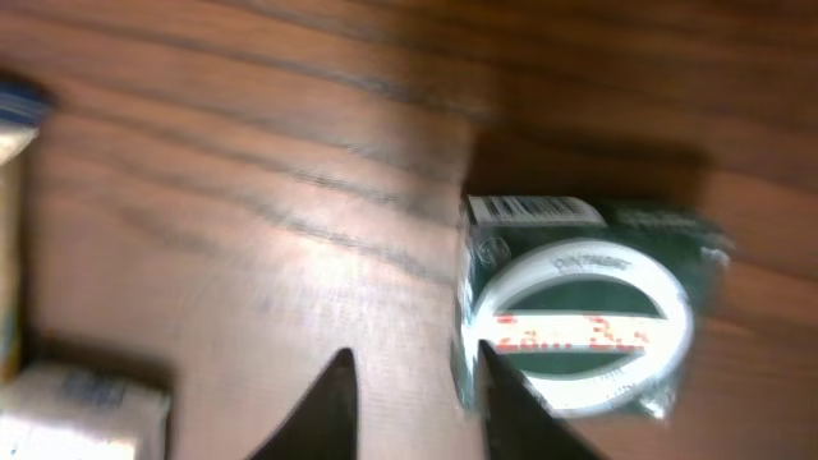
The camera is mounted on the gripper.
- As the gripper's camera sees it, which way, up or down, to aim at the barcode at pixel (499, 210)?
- up
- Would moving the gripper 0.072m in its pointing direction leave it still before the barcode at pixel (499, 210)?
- no
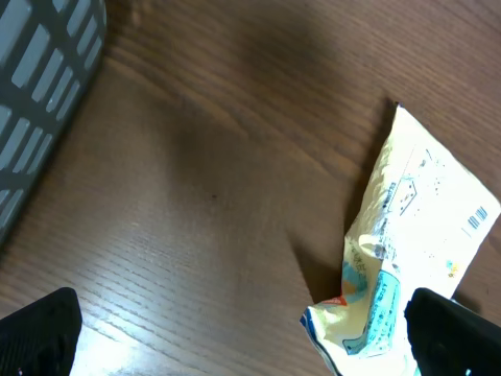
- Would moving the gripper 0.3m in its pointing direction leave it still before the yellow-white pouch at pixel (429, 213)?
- no
